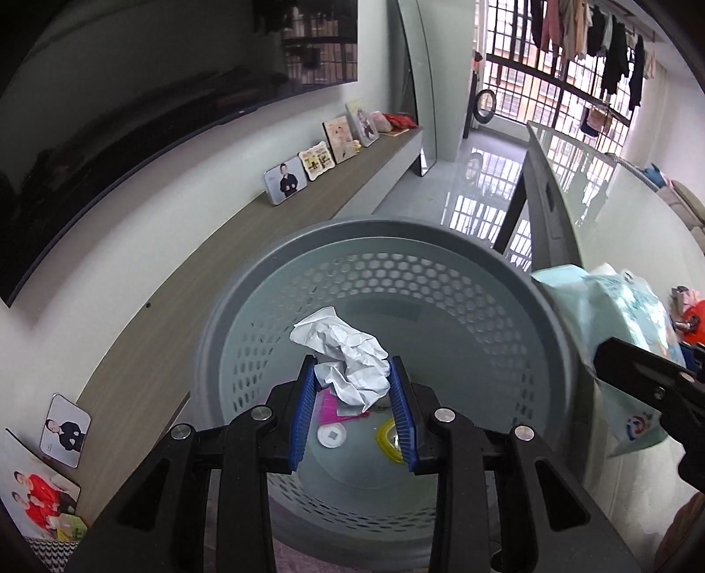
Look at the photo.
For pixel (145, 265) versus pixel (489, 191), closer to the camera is pixel (145, 265).
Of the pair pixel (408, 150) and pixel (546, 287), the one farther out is pixel (408, 150).
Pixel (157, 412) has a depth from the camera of 16.4 in.
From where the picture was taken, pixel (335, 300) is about 11.4 in away.
